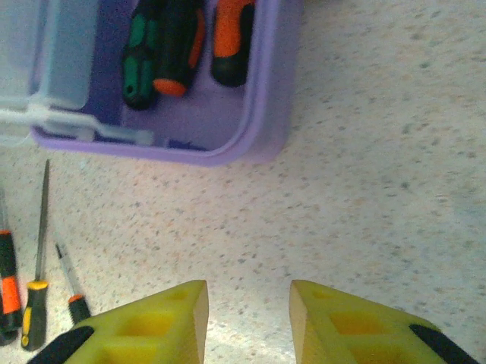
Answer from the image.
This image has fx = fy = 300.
My fingers vs the purple case located at (268, 98): how far apart, left to right? Answer: 0.3 in to the right.
Estimate how much forward motion is left before the fingertips come level with the purple case located at (268, 98). Answer: 2.4 in.
Looking at the wrist feed, should the fingers be moved up or down to point at the purple case located at (268, 98)? Answer: Up.
